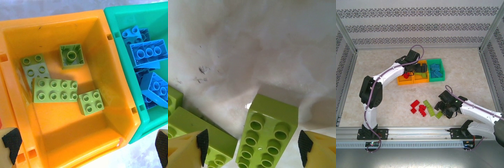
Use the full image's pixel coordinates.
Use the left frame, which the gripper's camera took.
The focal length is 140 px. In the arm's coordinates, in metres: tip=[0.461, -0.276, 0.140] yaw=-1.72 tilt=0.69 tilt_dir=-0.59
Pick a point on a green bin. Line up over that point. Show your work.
Green bin: at (153, 14)
Where the gripper would land: (61, 120)
Error right in the image ≈ 0.114 m
Error up in the image ≈ 0.149 m
Image right, in the arm's axes = (cos(yaw), sin(yaw)) = (cos(-1.72), sin(-1.72)) = (-0.149, -0.989)
Image up, in the arm's axes = (-sin(yaw), cos(yaw)) = (0.989, -0.149)
Move = error right * image right + error up * image up = 0.114 * (-0.149, -0.989) + 0.149 * (0.989, -0.149) = (0.130, -0.135) m
Goal = tip + move = (0.461, -0.276) + (0.130, -0.135) = (0.591, -0.411) m
Length of the move = sqrt(0.130^2 + (-0.135)^2) = 0.187 m
Lined up to begin with (within 0.02 m)? 0.187 >= 0.02, so no
